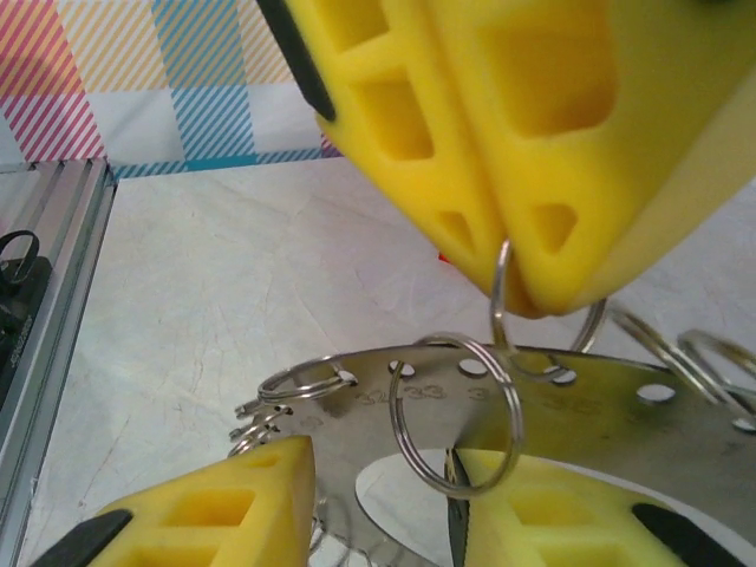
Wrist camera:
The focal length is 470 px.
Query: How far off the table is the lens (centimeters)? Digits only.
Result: 24.0
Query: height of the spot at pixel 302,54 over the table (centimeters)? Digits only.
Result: 22.7
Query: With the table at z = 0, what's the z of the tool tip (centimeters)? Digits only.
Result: 15.5
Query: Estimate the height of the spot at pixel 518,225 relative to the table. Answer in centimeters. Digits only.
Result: 21.7
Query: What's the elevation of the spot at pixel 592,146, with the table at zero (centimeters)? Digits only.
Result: 22.7
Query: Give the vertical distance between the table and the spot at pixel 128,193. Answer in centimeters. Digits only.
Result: 0.0
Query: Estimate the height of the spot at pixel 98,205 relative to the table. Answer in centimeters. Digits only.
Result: 0.0
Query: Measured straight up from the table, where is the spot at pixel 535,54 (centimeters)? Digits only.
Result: 23.2
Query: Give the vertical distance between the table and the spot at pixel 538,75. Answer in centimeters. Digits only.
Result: 23.0
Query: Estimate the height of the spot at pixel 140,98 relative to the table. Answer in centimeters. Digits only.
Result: 6.7
